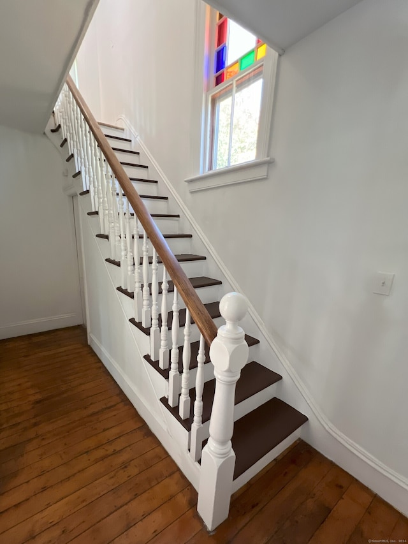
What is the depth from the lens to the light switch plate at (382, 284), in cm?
119.1
